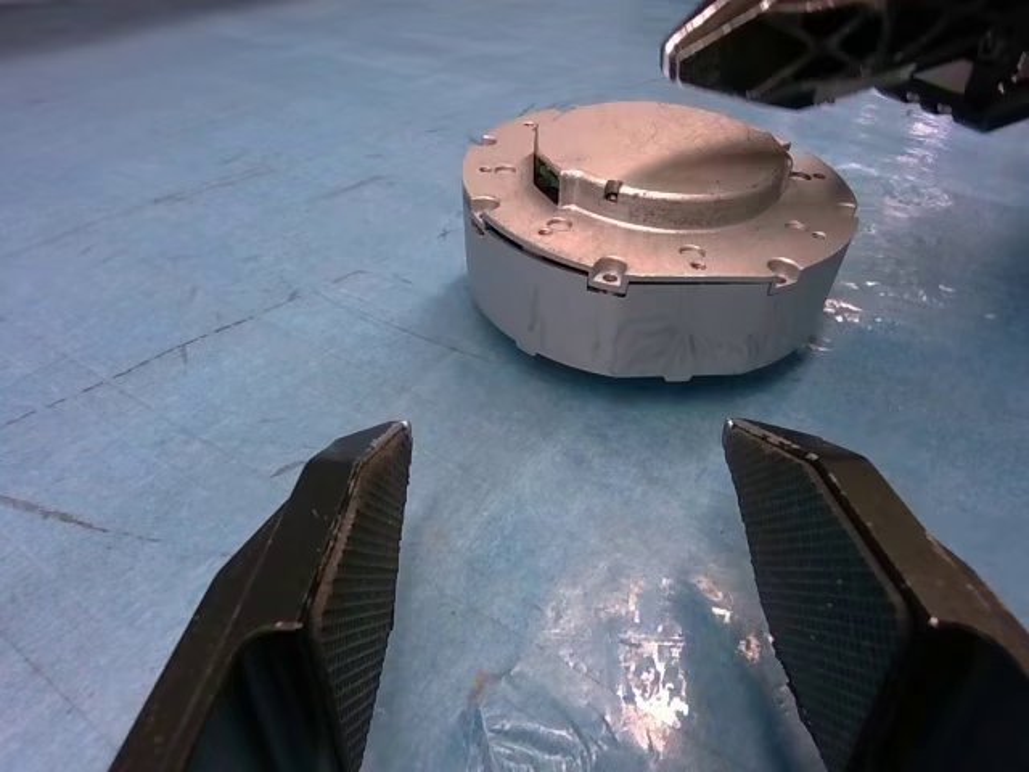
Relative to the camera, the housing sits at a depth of 128 mm.
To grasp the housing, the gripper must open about 86 mm.
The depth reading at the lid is 140 mm.
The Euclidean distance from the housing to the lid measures 35 mm.
